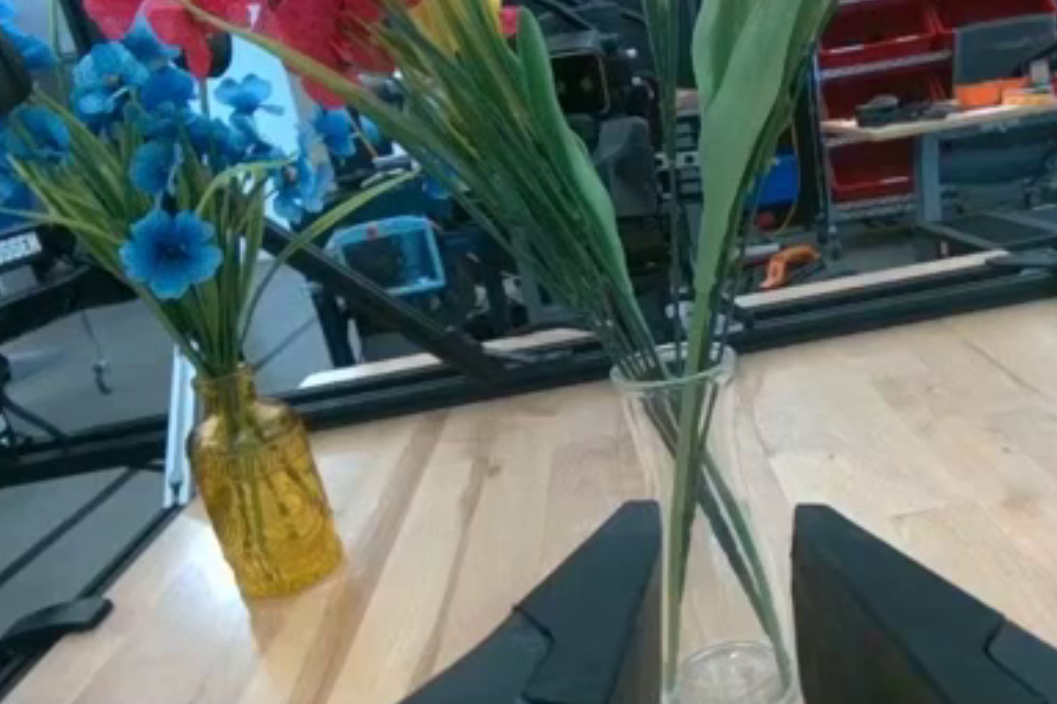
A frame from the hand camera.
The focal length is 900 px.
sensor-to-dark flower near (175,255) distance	365 millimeters
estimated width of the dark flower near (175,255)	36 millimeters
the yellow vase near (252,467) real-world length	127 millimeters
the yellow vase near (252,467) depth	480 millimeters
